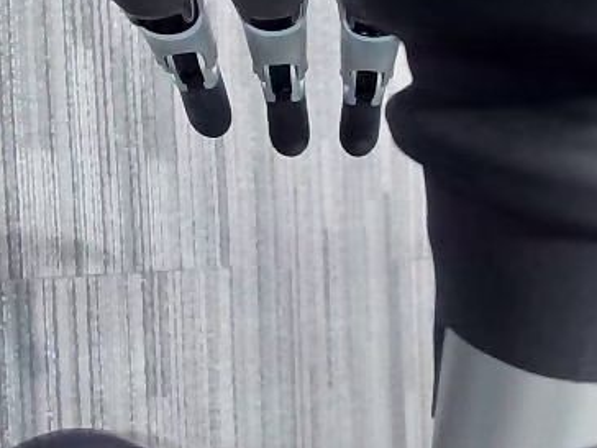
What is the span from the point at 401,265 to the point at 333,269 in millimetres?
130

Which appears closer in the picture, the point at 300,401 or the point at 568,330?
the point at 568,330

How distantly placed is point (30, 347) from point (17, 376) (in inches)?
0.94

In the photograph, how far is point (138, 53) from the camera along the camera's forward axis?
504 millimetres

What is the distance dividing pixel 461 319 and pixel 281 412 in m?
0.558

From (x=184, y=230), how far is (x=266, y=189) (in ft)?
0.353

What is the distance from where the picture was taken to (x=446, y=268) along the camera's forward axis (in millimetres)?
68

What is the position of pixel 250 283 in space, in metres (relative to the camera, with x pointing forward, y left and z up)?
(0.569, 0.052, -0.066)

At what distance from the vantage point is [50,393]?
1.498 feet

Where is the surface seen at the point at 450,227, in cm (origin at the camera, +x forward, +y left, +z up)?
(6.4, -2.0, 0.0)

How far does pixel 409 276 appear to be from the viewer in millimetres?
729

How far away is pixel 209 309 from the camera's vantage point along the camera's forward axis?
1.771ft

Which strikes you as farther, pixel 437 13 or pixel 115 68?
pixel 115 68

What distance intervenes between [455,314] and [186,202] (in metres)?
0.480

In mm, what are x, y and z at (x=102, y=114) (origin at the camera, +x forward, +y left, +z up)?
(485, 175, 101)

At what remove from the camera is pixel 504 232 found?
0.057 metres

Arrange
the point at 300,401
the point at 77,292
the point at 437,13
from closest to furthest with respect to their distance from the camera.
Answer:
the point at 437,13, the point at 77,292, the point at 300,401

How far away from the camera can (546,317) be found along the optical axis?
5.9 centimetres

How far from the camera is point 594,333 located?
0.058 m

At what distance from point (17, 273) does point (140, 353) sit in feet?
0.411

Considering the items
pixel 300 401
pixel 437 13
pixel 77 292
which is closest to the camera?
pixel 437 13

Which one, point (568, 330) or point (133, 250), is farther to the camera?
point (133, 250)

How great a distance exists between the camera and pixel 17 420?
1.455 feet
